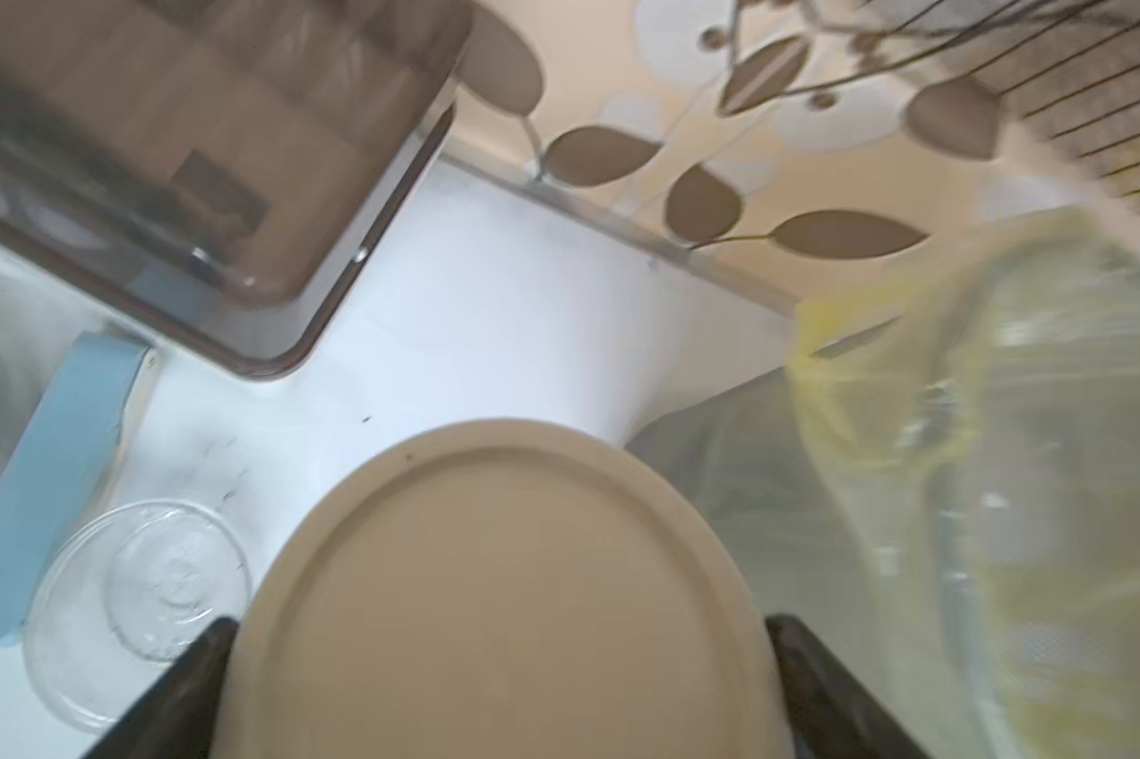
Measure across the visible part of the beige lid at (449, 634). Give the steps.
Real size: about 7.1 cm
Edge pixels: (240, 634), (765, 634)
Size in pixels = 765 - 240 = 525 px
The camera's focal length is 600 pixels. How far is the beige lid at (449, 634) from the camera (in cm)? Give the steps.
Distance = focal length * real size / size in pixels = 600 * 7.1 / 525 = 8.1 cm
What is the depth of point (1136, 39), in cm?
31.8
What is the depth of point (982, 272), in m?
0.23
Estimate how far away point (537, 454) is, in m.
0.09
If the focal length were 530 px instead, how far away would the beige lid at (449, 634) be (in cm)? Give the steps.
Distance = focal length * real size / size in pixels = 530 * 7.1 / 525 = 7.2 cm
